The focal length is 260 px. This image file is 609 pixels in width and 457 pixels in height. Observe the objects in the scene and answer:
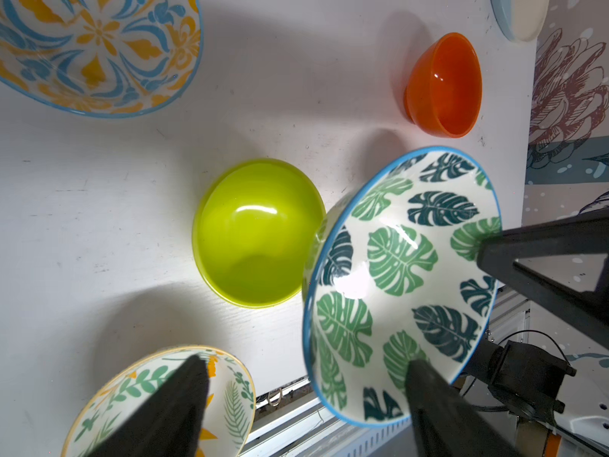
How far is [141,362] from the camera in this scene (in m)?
0.17

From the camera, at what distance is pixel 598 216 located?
11.0 centimetres

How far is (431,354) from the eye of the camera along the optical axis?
14.3cm

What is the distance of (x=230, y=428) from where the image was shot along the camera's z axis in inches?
8.81

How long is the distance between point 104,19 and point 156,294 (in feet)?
0.64

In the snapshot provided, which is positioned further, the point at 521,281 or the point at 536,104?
the point at 536,104

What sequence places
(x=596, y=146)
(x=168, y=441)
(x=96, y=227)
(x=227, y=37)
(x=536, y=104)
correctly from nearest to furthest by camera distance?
(x=168, y=441)
(x=96, y=227)
(x=227, y=37)
(x=596, y=146)
(x=536, y=104)

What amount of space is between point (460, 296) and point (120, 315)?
0.812 feet

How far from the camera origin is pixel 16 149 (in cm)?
17.0

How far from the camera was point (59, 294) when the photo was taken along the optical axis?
19.0 cm

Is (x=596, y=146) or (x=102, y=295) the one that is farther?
(x=596, y=146)

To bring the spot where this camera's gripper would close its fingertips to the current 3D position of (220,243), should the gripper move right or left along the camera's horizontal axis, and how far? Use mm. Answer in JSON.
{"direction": "left", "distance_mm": 75}

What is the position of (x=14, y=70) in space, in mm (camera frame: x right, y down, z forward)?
(-157, -80, 140)

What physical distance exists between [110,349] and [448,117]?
435 millimetres

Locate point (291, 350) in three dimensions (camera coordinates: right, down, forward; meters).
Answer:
(-0.015, 0.130, 0.295)

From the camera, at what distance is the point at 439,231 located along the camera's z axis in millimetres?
146

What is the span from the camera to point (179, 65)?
17.3 cm

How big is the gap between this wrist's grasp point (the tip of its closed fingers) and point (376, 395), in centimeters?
5.4

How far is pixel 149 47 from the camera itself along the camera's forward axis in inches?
7.53

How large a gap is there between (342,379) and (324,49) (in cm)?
28.7

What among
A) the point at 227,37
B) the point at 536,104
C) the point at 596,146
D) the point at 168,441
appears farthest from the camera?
the point at 536,104

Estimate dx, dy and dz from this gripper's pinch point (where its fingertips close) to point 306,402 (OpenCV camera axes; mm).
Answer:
(0, 148, 217)

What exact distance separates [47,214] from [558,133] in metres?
0.84

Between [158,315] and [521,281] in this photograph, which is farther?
[158,315]

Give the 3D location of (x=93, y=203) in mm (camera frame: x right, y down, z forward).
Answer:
(-157, -17, 193)

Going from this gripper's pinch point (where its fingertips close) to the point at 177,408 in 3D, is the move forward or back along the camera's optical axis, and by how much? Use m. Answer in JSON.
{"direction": "back", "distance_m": 0.020}

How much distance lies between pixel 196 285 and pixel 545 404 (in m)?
0.45
